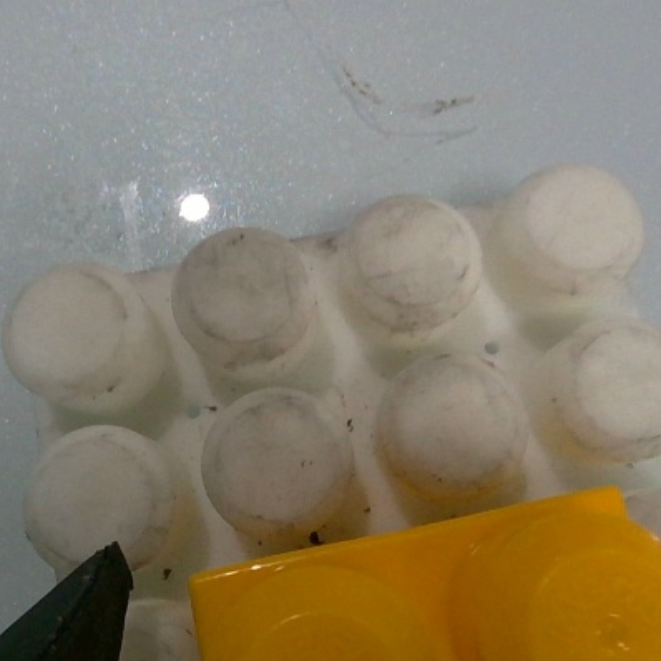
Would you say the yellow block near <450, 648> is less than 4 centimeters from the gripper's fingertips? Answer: Yep.
